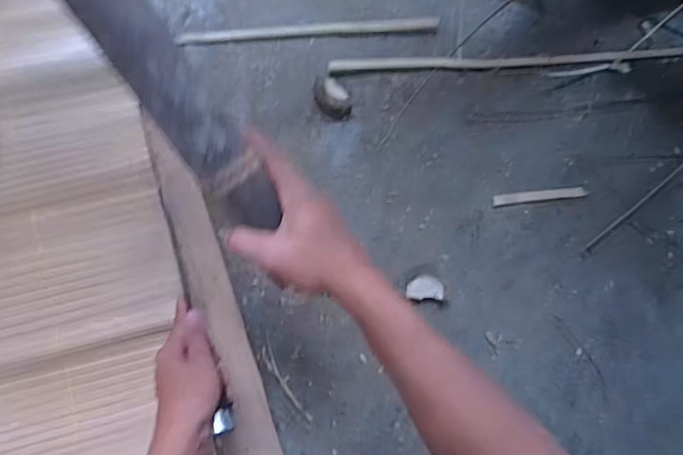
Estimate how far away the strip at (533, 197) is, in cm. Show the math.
Edges: (492, 201), (587, 191)
Real size ≈ 14.5 cm
Apparent size = √((587 − 492)² + (201 − 191)²) = 96 px
Focal length ≈ 480 px
Depth = focal length × real size ÷ apparent size = 480 × 14.5 ÷ 96 = 72.5 cm
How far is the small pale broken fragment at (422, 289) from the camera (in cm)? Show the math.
Edges: (405, 289), (444, 289)
Real size ≈ 5.6 cm
Apparent size = 444 − 405 = 39 px
Depth = focal length × real size ÷ apparent size = 480 × 5.6 ÷ 39 = 68.9 cm
